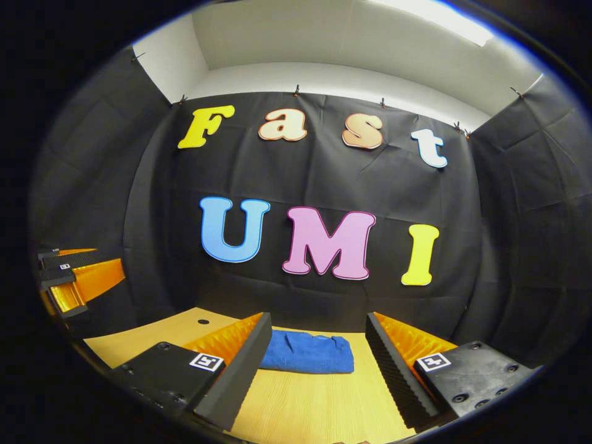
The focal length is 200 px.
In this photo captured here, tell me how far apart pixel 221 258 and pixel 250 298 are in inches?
9.24

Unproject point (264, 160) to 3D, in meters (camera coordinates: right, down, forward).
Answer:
(-0.142, -0.309, 0.834)

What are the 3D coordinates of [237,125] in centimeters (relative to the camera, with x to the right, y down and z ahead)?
(-30.4, -55.1, 85.7)

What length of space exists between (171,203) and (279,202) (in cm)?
55.8

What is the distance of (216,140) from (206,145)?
2.10 inches

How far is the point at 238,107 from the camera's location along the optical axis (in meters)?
0.87

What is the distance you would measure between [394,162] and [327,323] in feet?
2.94

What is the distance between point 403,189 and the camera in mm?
782

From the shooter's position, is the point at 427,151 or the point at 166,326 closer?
the point at 166,326

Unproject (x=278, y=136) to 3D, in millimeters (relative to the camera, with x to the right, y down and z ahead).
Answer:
(-89, -455, 847)

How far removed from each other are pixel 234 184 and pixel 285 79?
0.89 m

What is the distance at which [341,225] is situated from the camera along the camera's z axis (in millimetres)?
772

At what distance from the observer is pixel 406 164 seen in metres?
0.80

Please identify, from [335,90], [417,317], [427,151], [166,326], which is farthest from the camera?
[335,90]

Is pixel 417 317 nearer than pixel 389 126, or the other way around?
pixel 417 317

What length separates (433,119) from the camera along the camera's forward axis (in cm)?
85.1

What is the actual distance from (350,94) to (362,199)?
791 mm

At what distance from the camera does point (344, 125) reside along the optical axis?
85.2 centimetres

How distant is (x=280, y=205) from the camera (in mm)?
806

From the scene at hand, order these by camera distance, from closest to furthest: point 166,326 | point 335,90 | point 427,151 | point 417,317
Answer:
point 166,326, point 417,317, point 427,151, point 335,90

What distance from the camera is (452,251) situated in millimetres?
721

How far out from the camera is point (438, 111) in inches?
35.40

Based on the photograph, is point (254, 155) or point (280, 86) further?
point (280, 86)
